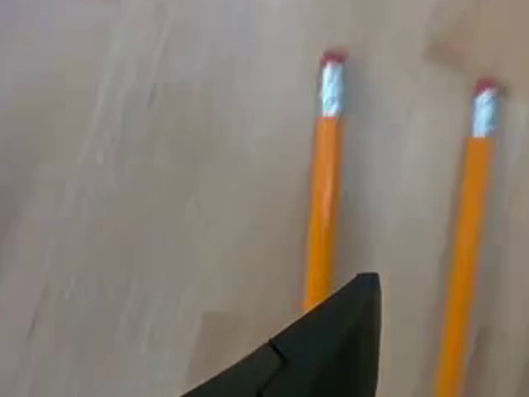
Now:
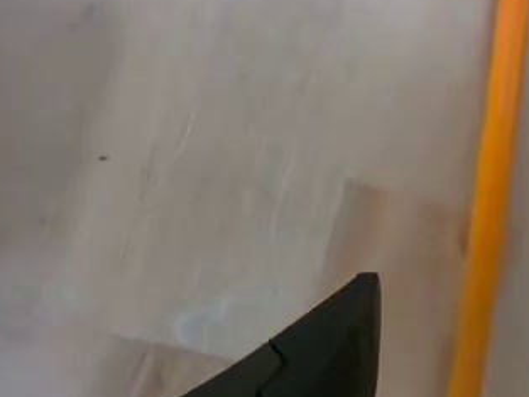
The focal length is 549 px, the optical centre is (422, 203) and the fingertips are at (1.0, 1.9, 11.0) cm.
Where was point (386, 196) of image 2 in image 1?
[235, 322]
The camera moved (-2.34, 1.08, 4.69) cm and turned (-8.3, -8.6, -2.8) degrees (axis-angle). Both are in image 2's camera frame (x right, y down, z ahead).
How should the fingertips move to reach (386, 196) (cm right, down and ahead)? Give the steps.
Match in image 1: (235, 322)
Lens distortion: small
Corrected for the turn = (235, 322) rotated by (8.3, 8.6, 2.8) degrees = (323, 231)
Disparity in x = 323 − 386 = -63 px
Pixels from centre = 323 − 422 = -99 px
Depth = (focal length × move right − pixels from centre × move ahead) / disparity = (549 × (-2.34) − (-99) × 4.69) / (-63) = (-1284.66 − (-464.31)) / (-63) = -820.35 / (-63) = 13.0 cm
Right of the camera = (x − centre x) × depth / focal length = (386 − 422) × 13.0 / 549 = -0.9 cm
Down from the camera = (y − centre y) × depth / focal length = (196 − 203) × 13.0 / 549 = -0.2 cm
Offset = (right, down, depth) − fingertips = (-0.9, -0.2, 13.0) − (1.0, 1.9, 11.0) = (-1.9, -2.1, 2.0) cm
Would closing now pinch that exact spot? no
